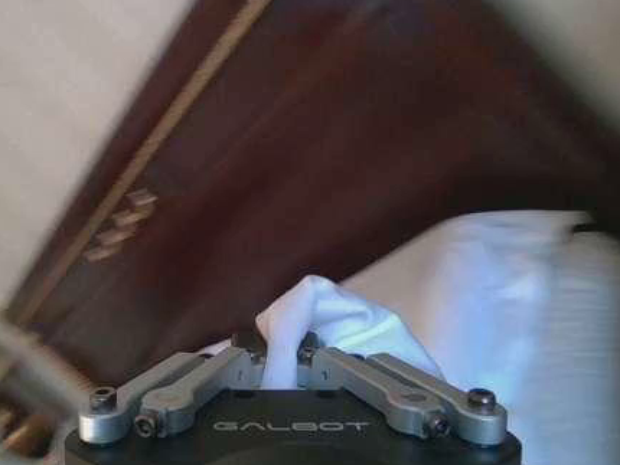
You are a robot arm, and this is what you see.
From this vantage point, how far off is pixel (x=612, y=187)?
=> 0.962 m
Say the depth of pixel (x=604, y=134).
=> 0.935 m
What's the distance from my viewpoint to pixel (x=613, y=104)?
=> 0.929 m
